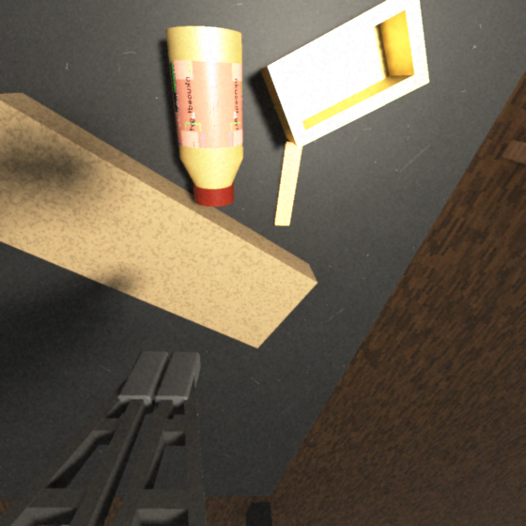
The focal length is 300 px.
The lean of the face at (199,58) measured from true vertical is 83 degrees.
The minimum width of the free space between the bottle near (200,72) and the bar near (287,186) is 37mm.
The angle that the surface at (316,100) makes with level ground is 0 degrees.
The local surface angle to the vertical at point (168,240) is 90 degrees.
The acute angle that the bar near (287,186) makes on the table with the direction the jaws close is 85 degrees.
